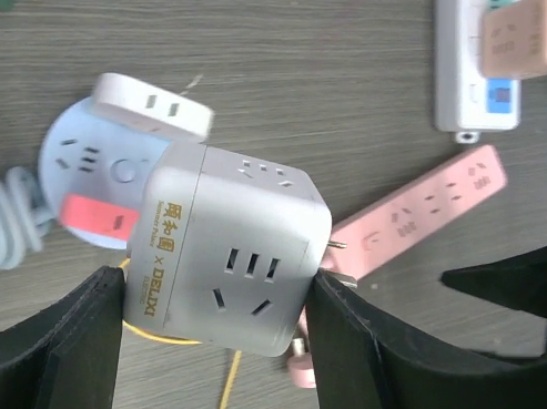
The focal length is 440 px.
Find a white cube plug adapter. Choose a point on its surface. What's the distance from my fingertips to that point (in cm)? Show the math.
Where the fingertips would meet: pixel (215, 275), depth ≈ 14.9 cm
White cube plug adapter: pixel (228, 244), depth ≈ 12.8 cm
Forward = object depth - fingertip depth = 12.8 - 14.9 = -2.1 cm
Right of the fingertips ≈ 0.4 cm
Down from the fingertips ≈ -1.2 cm
Straight-line distance = √(forward² + right² + down²) = √((-2.1)² + 0.4² + (-1.2)²) = 2.5 cm
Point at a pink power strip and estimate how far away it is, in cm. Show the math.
Location: (385, 229)
Opposite edges: (398, 191), (426, 236)
Size in pixels = √((426 - 398)² + (236 - 191)²) = 53 px
True size ≈ 4.7 cm
Distance = focal length · true size / size in pixels = 440 · 4.7 / 53 = 39.0 cm
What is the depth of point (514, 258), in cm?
30.8
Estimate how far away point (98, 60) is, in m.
0.294
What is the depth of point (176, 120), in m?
0.231
